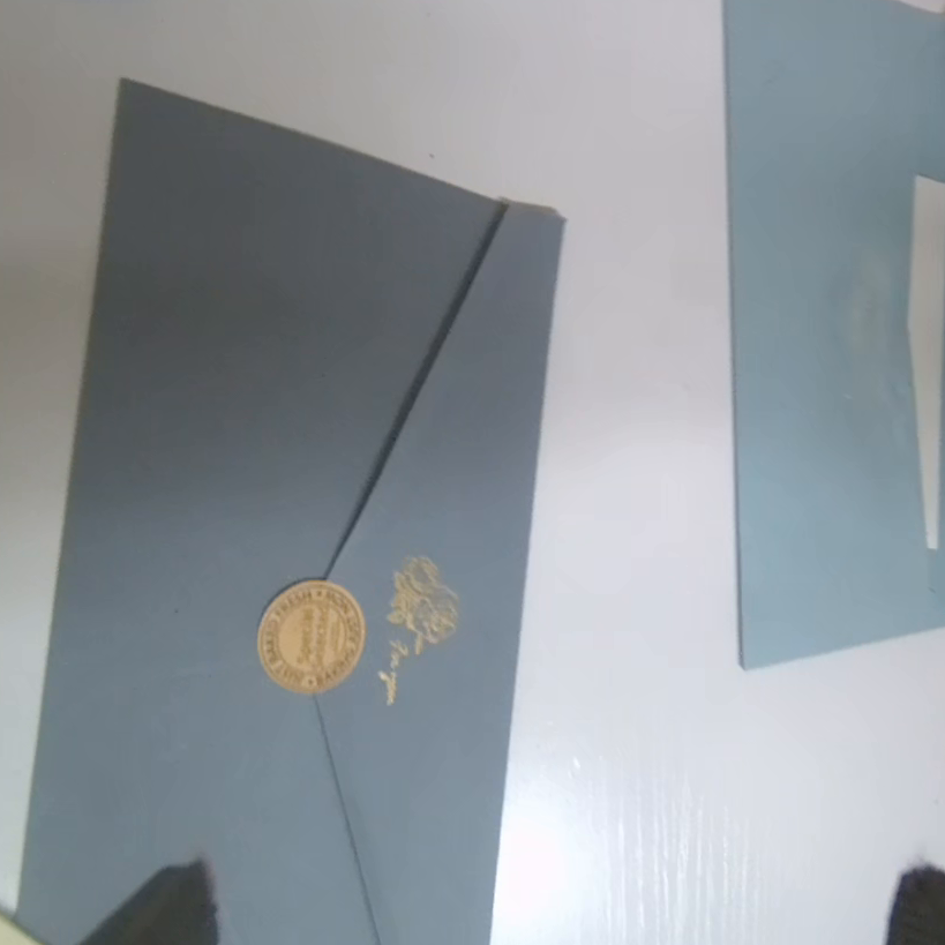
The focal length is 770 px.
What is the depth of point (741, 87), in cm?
24.9
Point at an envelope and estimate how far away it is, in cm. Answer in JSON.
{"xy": [322, 298], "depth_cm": 18.7}
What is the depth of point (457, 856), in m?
0.21
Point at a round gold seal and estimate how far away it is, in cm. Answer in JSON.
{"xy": [315, 621], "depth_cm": 18.8}
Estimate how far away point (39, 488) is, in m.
0.16
